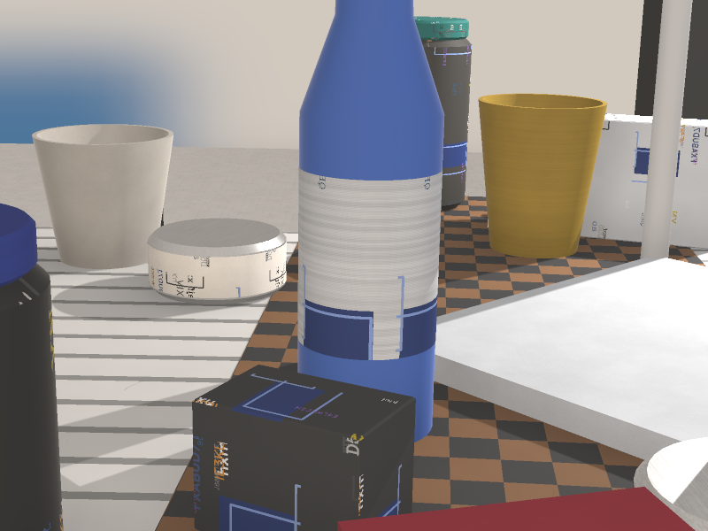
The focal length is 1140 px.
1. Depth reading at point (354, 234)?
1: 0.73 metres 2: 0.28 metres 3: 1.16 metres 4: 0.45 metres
4
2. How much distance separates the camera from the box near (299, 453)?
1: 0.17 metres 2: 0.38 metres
2
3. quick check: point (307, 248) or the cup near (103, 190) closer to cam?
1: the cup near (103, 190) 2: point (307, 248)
2
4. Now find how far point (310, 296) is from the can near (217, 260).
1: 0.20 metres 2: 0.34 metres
1
